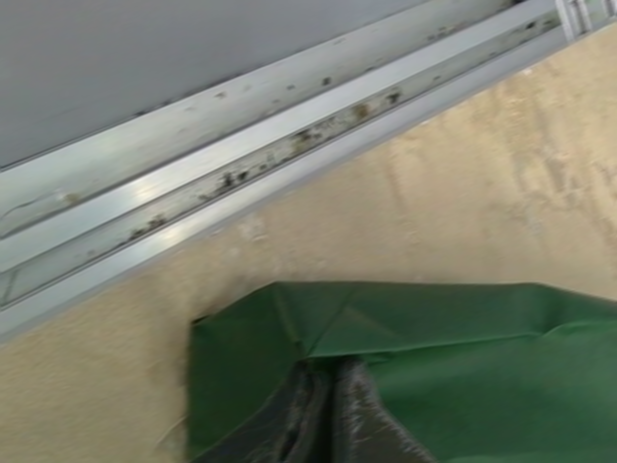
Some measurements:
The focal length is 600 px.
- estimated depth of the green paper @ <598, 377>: 0.18 m
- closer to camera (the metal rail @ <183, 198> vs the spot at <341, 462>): The spot at <341, 462>
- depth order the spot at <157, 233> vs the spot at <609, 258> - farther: The spot at <609, 258>
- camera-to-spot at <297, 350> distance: 0.16 m
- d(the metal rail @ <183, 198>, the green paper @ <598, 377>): 0.16 m
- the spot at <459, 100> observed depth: 0.27 m
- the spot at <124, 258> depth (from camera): 0.21 m
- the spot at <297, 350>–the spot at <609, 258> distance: 0.22 m
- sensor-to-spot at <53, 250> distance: 0.20 m
